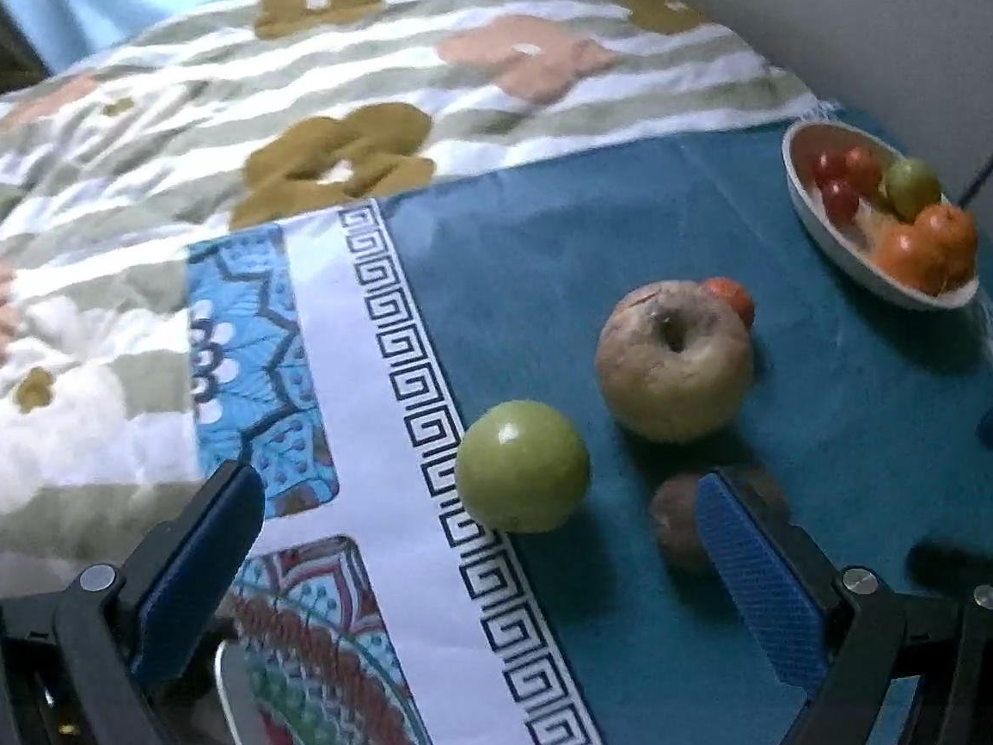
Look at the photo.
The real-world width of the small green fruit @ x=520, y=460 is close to 5.1 centimetres.
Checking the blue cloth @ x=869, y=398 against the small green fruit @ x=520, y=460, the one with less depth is the small green fruit.
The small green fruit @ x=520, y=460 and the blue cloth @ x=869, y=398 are 23.0 centimetres apart.
